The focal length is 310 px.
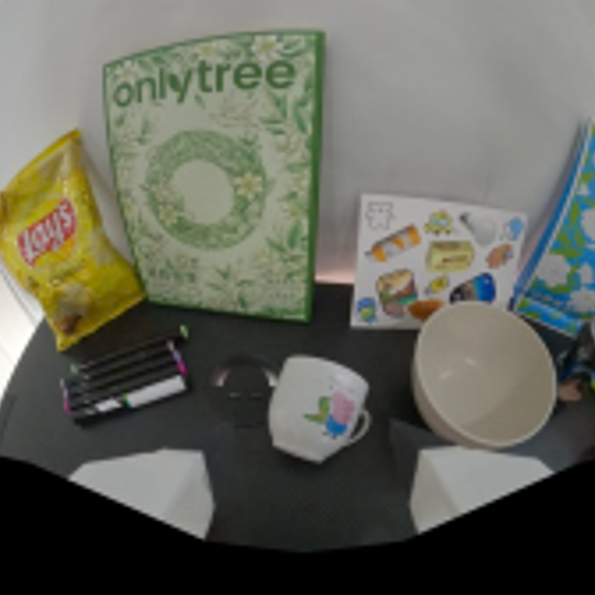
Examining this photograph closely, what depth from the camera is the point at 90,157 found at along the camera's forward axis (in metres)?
0.275

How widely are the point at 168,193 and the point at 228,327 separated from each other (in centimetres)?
16.2

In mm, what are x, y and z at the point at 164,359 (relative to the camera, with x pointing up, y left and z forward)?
(-67, 140, 302)

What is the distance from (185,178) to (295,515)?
12.15 inches

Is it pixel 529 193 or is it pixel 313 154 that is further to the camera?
pixel 529 193

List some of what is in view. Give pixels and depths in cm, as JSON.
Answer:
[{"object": "dark table", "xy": [93, 440], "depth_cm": 24.0}, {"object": "yellow chip bag", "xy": [61, 239], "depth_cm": 26.2}, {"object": "white cup", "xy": [316, 409], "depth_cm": 20.9}, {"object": "beige bowl", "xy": [483, 377], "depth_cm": 27.5}, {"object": "sticker card", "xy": [433, 260], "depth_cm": 30.6}, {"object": "green onlytree box", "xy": [221, 171], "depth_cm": 24.7}]

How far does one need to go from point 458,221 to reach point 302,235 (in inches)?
6.51

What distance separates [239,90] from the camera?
0.201 meters

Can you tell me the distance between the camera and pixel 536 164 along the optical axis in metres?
0.229

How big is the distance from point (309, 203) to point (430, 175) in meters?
0.125

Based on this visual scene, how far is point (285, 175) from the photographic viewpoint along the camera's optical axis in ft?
0.796

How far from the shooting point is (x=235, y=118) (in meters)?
0.216

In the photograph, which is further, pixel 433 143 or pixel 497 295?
pixel 497 295

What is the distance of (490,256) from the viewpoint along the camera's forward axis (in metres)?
0.301

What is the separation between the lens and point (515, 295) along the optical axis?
349 mm

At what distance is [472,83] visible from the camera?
186 millimetres

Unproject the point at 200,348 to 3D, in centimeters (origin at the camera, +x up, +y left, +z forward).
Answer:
(-5.8, 10.7, 32.6)

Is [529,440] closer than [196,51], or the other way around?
[196,51]
